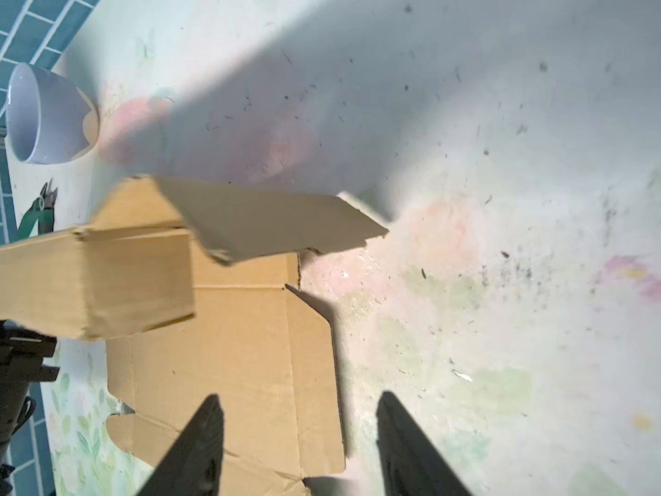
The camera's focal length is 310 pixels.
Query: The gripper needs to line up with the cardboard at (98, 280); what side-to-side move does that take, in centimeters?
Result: left: 8.7
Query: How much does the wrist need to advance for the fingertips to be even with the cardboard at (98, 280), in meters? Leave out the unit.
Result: 0.056
